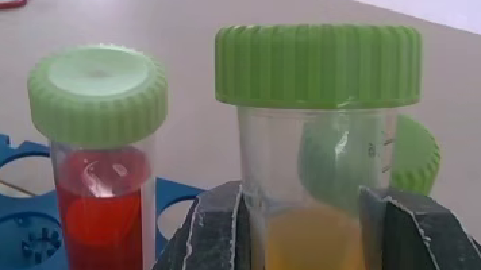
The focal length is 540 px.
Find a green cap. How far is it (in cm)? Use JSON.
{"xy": [97, 95], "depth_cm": 12.4}
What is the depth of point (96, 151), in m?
0.13
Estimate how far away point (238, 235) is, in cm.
7.8
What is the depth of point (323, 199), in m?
0.08
